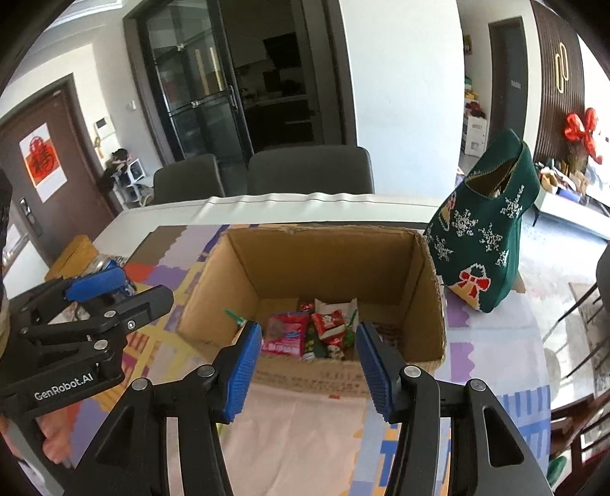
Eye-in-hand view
Q1. What's the 3D distance the surface at (x=121, y=198) to the surface at (x=302, y=196) in m? No need to be exact. Answer in a sentence.
A1. Taking depth into account, the surface at (x=121, y=198) and the surface at (x=302, y=196) are 2.11 m apart.

Q2. What's the depth of the surface at (x=296, y=140) in this frame in m? No need to be exact. Answer in a sentence.
A2. The surface at (x=296, y=140) lies at roughly 3.04 m from the camera.

Q3. what's the real distance the surface at (x=413, y=287) to the surface at (x=466, y=295)
(Unit: m) No need to be exact. Answer in a sentence.
A3. A string stretched from the surface at (x=413, y=287) to the surface at (x=466, y=295) would measure 0.12 m.

Q4. Find the depth of the surface at (x=393, y=401). (Unit: m) No need to be exact. Answer in a sentence.
A4. From the viewpoint of this photo, the surface at (x=393, y=401) is 0.07 m away.

Q5. Which object has the greater depth, the surface at (x=307, y=62) or the surface at (x=121, y=198)? Answer in a sentence.
A5. Of the pair the surface at (x=307, y=62) and the surface at (x=121, y=198), the one farther out is the surface at (x=121, y=198).

Q6. How much distance separates the camera from the surface at (x=466, y=295) in m? No need to be exact. Answer in a sentence.
A6. The photo places the surface at (x=466, y=295) at a depth of 0.29 m.

Q7. is the camera less than 1 m away from the surface at (x=302, y=196)
Yes or no?
A7. yes

Q8. How long would a straight line from the surface at (x=393, y=401) to the surface at (x=307, y=62) be in m? No need to be exact. Answer in a sentence.
A8. The direct distance between the surface at (x=393, y=401) and the surface at (x=307, y=62) works out to 1.61 m.

